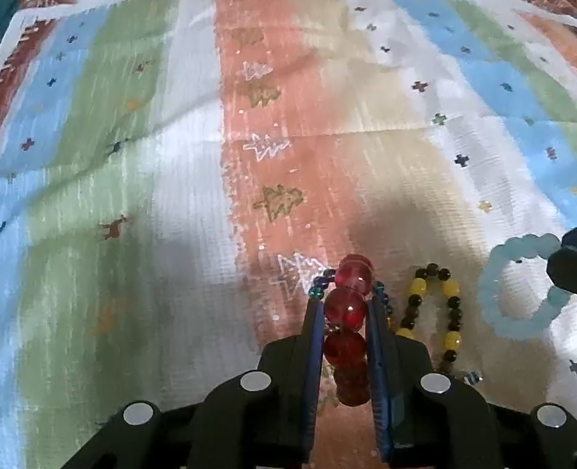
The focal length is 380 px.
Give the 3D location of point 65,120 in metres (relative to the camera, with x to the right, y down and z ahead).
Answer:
(-0.254, -0.121, 0.361)

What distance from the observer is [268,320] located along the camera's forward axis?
0.254 m

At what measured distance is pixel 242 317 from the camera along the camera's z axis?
0.838 feet

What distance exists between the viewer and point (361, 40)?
47.4cm

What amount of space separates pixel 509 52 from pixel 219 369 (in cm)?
62.1

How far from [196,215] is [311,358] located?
23.0 centimetres

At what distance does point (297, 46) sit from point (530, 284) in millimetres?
385

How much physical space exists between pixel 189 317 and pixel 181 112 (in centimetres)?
20.8

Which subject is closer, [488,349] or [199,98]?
[488,349]

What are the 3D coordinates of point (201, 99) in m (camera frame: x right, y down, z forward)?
(-0.093, -0.137, 0.371)

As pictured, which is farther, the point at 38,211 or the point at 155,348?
the point at 38,211

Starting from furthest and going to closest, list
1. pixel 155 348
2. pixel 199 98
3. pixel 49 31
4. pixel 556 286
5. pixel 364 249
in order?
pixel 49 31
pixel 199 98
pixel 364 249
pixel 155 348
pixel 556 286

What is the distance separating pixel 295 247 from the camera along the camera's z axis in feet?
0.940

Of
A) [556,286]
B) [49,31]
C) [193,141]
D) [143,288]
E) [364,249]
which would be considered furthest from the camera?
[49,31]

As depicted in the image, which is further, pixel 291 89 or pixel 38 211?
pixel 291 89

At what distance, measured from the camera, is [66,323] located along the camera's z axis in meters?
0.241

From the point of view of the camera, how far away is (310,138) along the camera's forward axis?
0.356 meters

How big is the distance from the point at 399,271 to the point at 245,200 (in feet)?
0.445

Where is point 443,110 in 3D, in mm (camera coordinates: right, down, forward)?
(170, -139, 382)

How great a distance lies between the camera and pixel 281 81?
0.398 m

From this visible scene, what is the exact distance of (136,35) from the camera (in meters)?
0.453

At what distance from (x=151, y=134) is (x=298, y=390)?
312mm

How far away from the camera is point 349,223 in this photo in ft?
0.986
